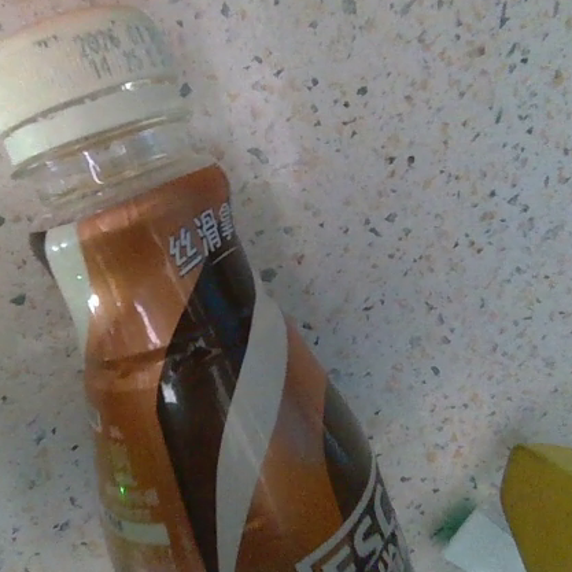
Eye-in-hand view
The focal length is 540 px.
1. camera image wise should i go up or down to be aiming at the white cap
up
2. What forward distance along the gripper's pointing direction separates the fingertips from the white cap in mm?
17
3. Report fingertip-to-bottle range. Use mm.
10
